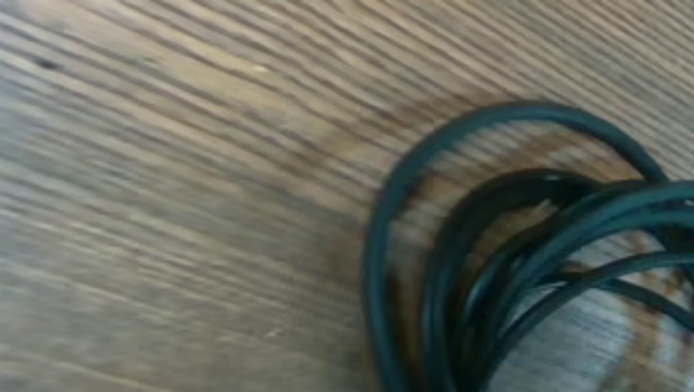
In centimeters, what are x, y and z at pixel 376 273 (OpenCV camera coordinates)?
(0.7, 1.6, 15.3)

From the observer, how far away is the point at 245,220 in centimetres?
14.9

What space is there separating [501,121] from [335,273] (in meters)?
0.05

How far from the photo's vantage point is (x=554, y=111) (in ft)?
0.53

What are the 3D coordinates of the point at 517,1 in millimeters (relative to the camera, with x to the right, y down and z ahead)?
(37, -42, 159)

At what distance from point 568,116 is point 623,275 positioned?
38mm

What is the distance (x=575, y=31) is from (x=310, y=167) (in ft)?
0.22

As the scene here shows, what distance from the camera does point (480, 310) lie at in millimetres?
157

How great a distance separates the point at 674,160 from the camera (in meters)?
0.18

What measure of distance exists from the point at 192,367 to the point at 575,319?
8.8 centimetres

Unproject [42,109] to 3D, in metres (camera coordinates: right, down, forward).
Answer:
(-0.052, -0.015, 0.137)

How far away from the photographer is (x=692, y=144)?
17.7 cm

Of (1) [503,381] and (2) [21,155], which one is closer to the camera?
(2) [21,155]

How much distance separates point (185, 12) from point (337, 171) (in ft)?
0.13

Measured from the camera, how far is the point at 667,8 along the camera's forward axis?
0.17 m

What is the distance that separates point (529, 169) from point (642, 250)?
3.9cm

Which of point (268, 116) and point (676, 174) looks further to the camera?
point (676, 174)

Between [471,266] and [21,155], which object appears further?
[471,266]

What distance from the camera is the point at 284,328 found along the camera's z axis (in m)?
0.15

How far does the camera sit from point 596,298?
174mm

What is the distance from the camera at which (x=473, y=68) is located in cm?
15.8
